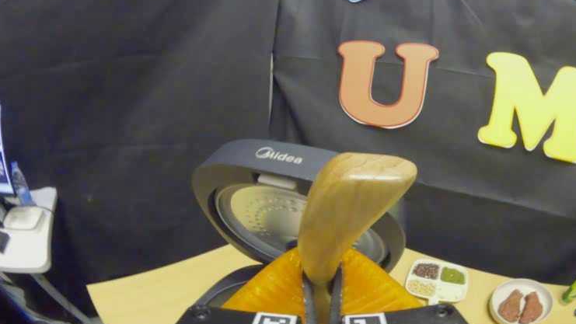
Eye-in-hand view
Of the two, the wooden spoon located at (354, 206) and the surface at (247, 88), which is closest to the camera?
The wooden spoon located at (354, 206), by the look of it.
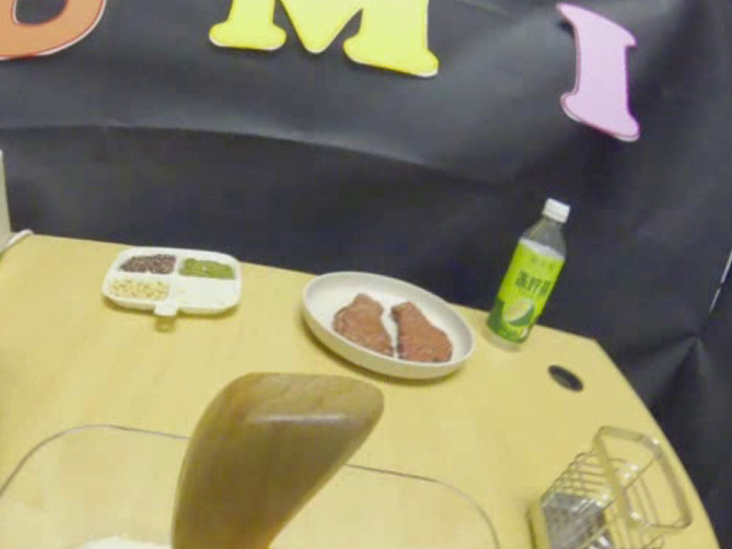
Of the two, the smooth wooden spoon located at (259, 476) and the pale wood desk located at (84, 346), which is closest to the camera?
The smooth wooden spoon, by the look of it.
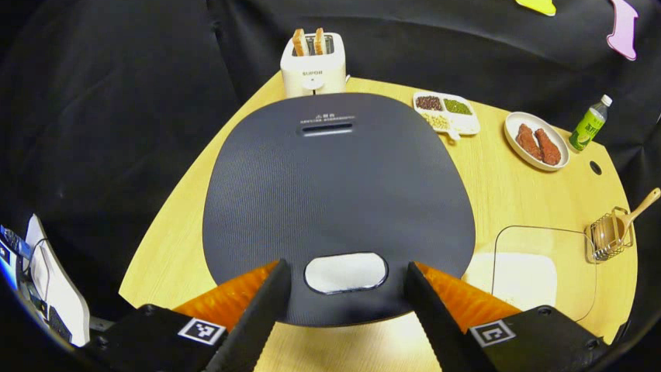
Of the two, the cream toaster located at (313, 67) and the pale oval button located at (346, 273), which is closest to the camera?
The pale oval button, by the look of it.
